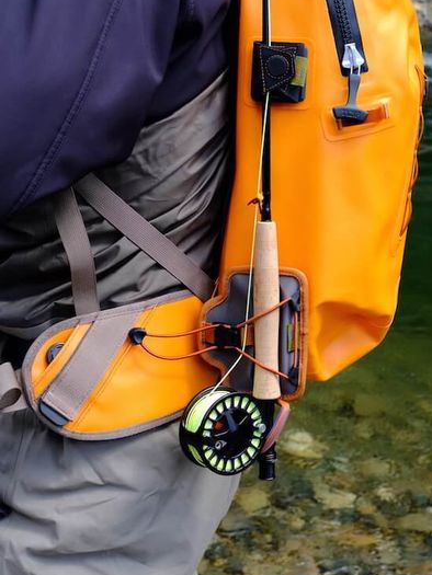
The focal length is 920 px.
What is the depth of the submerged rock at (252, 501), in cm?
355.7
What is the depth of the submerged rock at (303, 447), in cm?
393.2
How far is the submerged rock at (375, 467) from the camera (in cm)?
376.8
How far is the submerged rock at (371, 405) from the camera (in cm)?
429.1
